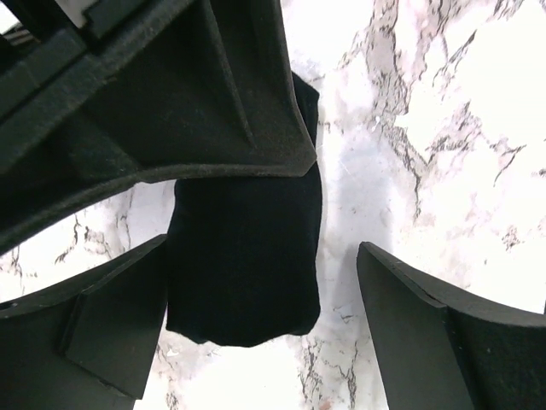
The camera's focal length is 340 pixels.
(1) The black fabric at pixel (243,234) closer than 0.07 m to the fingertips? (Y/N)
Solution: Y
